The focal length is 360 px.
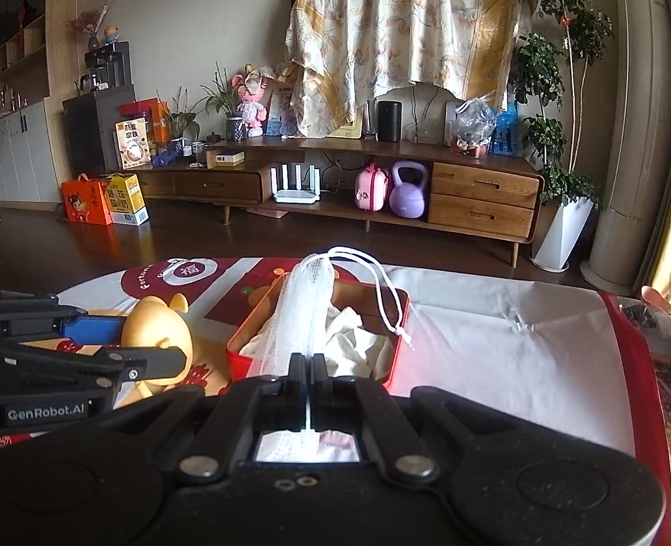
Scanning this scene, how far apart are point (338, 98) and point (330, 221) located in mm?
661

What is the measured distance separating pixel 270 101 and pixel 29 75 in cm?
234.2

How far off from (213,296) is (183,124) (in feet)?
6.331

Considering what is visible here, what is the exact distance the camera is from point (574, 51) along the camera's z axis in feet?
3.690

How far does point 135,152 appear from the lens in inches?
76.74

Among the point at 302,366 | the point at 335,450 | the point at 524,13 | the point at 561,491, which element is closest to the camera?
the point at 561,491

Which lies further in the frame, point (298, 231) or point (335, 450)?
point (298, 231)

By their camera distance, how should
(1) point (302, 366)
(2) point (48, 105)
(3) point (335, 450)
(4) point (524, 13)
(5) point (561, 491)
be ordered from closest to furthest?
(5) point (561, 491) < (1) point (302, 366) < (3) point (335, 450) < (4) point (524, 13) < (2) point (48, 105)

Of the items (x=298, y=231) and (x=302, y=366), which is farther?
(x=298, y=231)

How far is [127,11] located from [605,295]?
287.2 cm

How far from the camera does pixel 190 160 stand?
1.934m

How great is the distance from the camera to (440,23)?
52.39 inches

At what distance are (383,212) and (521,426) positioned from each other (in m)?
1.699

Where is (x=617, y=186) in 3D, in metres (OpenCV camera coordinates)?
(1.298, -0.393, 1.265)

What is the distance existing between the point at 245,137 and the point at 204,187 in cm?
35.4

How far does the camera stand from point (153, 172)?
1892 millimetres

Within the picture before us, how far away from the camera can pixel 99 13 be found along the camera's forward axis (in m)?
1.659

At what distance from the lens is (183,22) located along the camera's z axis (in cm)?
171.3

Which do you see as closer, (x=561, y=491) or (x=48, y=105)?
(x=561, y=491)

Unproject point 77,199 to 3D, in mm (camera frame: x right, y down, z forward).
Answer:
(-1755, -509, 2008)

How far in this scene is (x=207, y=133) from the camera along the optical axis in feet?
6.685

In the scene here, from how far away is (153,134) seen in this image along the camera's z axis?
2048 millimetres

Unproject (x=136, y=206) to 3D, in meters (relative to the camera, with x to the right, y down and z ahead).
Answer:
(-1.193, -0.408, 1.952)
